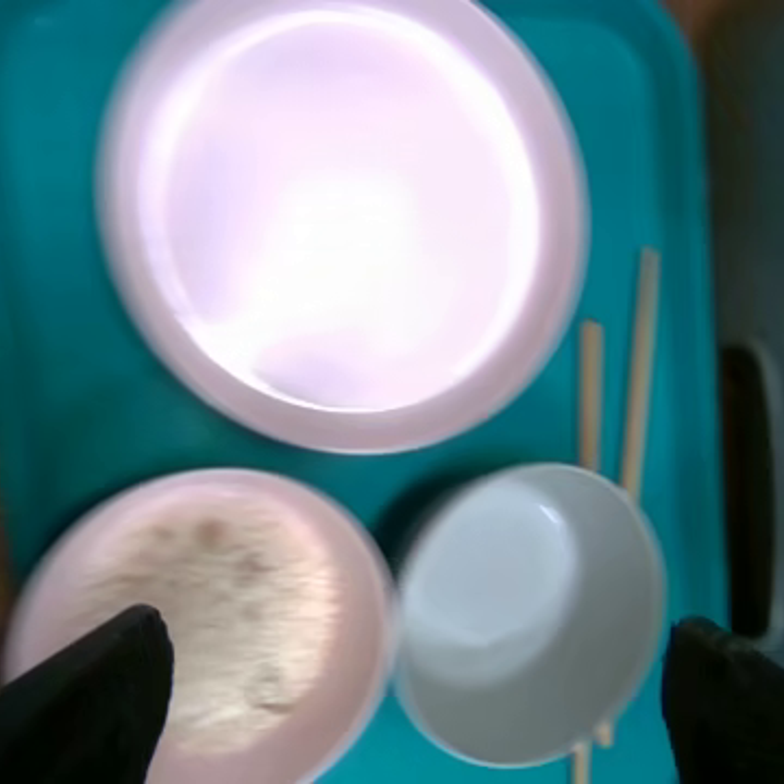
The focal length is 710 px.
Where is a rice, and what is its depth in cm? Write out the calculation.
Position in the image: (223, 562)
Opposite edges: (150, 519), (293, 711)
Apparent size = sqrt((293 - 150)**2 + (711 - 519)**2) = 239 px
Physical size ~ 9.0 cm
Depth = focal length * physical size / apparent size = 710 * 9.0 / 239 = 26.7 cm
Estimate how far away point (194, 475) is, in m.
0.238
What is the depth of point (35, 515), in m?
0.250
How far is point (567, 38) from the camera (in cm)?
31.4
